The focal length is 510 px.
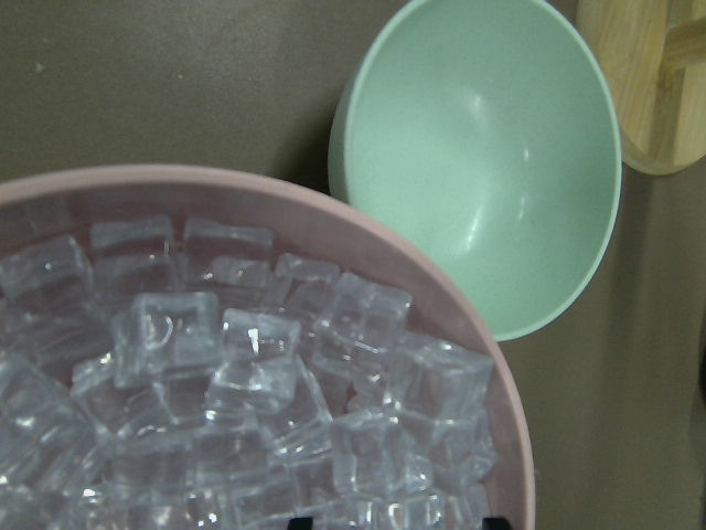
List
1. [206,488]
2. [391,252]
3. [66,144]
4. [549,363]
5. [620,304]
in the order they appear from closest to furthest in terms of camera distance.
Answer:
1. [391,252]
2. [206,488]
3. [66,144]
4. [549,363]
5. [620,304]

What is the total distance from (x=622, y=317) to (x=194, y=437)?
0.900 feet

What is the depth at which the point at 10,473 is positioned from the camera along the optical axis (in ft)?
0.428

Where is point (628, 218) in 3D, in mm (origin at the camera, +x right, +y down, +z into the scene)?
(170, -28, 316)

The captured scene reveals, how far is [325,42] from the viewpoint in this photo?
8.70 inches

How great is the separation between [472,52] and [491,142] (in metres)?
0.046

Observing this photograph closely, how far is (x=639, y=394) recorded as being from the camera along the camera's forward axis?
33.2cm

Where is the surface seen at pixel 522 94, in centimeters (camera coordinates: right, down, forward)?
(7.6, -7.7, 23.2)

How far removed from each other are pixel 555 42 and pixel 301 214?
152 millimetres

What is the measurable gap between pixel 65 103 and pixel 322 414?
13.9cm

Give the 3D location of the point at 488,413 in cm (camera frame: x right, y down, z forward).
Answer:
(4.1, 4.5, 15.5)

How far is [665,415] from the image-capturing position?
1.136 feet

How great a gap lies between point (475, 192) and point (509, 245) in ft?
0.102

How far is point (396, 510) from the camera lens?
15.4 cm

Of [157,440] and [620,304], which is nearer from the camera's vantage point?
[157,440]

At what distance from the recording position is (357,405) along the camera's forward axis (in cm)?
15.4

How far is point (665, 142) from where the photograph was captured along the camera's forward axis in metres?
0.311

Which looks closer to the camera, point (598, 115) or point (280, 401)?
point (280, 401)

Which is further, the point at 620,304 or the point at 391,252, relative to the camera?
the point at 620,304

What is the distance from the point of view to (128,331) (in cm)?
13.5

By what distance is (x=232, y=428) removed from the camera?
0.151m

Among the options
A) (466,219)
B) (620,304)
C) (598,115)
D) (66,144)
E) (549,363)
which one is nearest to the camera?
(66,144)

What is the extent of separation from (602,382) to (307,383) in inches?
9.30
